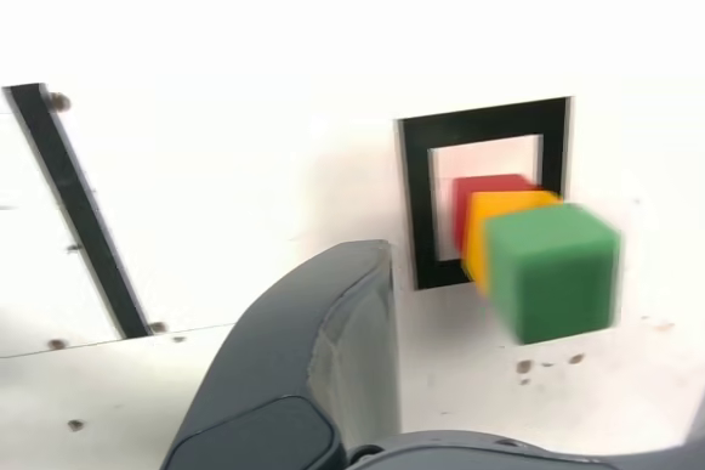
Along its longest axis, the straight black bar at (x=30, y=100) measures 14.8 centimeters.
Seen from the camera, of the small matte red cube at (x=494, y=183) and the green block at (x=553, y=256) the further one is the small matte red cube.
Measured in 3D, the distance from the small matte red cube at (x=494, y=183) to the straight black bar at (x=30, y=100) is 24.1 centimeters.
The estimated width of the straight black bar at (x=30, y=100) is 1.8 centimeters.
